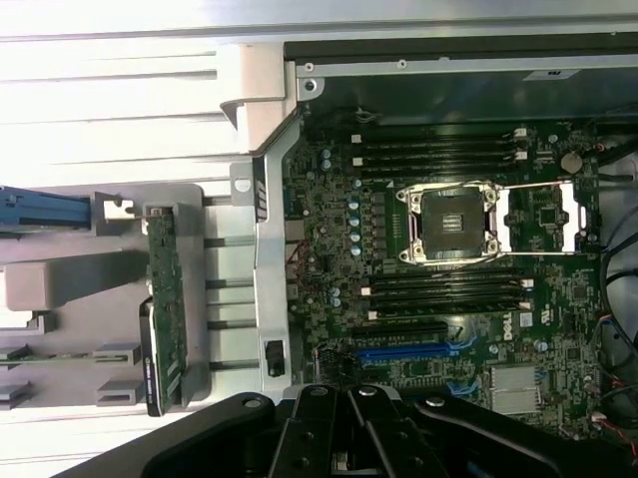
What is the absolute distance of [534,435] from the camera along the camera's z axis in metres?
0.09

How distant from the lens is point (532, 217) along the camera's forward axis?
1.201 feet

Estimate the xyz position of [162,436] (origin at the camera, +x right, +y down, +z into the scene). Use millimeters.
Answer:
(-34, 43, 84)

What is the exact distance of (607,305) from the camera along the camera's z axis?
36.3cm

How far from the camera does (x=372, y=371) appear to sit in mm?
364

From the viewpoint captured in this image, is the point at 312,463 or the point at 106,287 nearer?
the point at 312,463

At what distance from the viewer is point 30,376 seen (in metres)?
0.37

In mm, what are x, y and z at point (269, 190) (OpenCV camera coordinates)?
(-28, -28, 223)

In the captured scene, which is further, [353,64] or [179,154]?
[179,154]

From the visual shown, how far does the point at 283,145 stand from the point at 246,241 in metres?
0.17

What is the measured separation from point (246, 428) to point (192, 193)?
30.6 cm

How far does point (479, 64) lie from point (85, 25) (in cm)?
36.2

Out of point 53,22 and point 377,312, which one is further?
point 53,22

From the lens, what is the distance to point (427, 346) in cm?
36.2

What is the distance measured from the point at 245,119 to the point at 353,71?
6.4 cm

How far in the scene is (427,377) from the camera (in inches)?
14.40

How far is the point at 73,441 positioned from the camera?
14.76 inches
